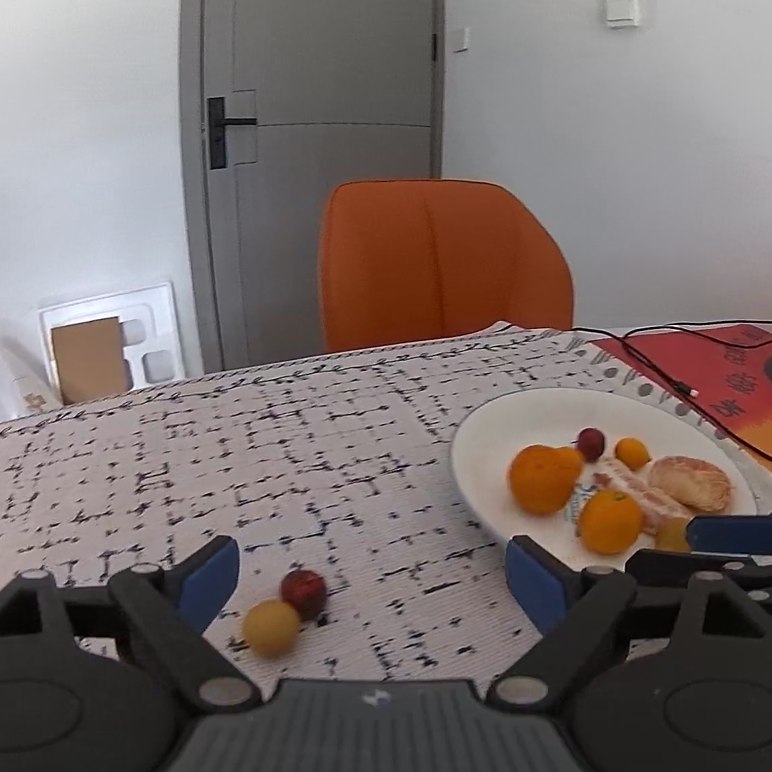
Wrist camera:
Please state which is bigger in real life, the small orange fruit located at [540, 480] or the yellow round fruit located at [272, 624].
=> The small orange fruit
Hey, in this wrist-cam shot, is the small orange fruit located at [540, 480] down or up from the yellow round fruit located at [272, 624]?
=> Up
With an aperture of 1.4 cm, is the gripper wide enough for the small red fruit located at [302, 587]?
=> No
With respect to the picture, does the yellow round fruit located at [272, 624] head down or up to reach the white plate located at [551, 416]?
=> Up
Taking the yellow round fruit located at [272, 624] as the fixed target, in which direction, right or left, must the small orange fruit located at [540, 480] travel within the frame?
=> Left
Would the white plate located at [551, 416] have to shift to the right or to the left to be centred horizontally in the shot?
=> Left
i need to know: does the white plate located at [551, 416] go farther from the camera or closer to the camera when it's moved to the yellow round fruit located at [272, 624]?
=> Closer
